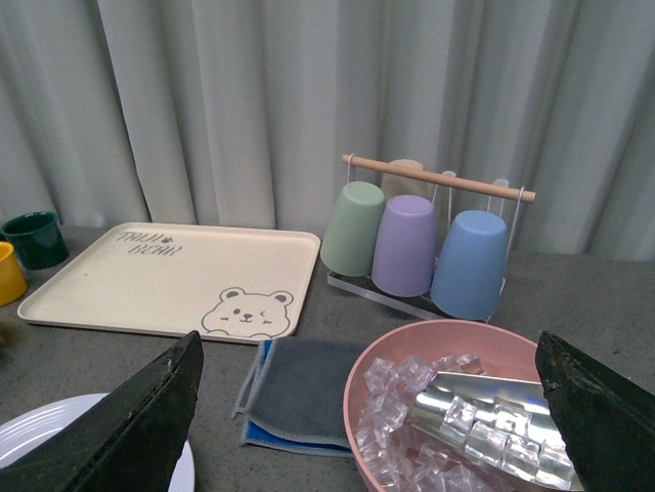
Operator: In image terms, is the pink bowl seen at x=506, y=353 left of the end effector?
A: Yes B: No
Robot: B: No
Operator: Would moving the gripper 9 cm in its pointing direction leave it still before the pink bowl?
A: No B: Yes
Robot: B: Yes
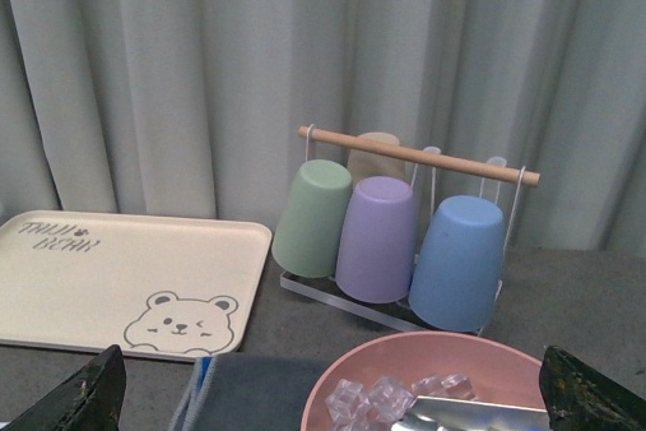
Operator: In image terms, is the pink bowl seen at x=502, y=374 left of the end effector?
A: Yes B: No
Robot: B: No
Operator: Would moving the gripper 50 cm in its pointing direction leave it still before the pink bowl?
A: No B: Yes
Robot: A: No
